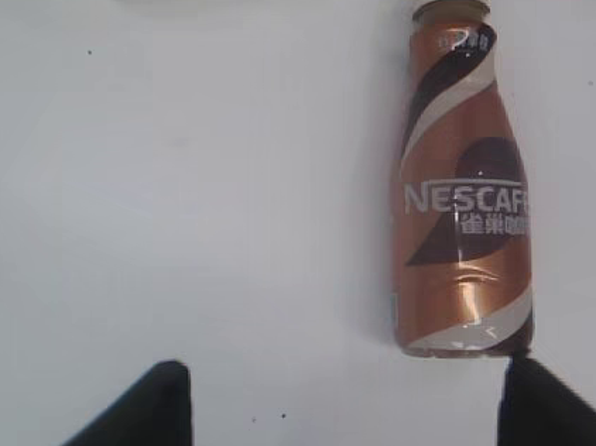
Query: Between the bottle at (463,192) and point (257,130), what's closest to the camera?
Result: The bottle at (463,192)
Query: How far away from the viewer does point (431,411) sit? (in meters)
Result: Approximately 0.313 meters
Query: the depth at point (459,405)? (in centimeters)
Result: Approximately 31.5 centimeters
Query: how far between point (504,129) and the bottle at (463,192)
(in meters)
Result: Approximately 0.035 meters
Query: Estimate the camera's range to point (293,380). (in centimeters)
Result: Approximately 30.7 centimeters
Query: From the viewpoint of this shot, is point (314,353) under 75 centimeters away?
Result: Yes
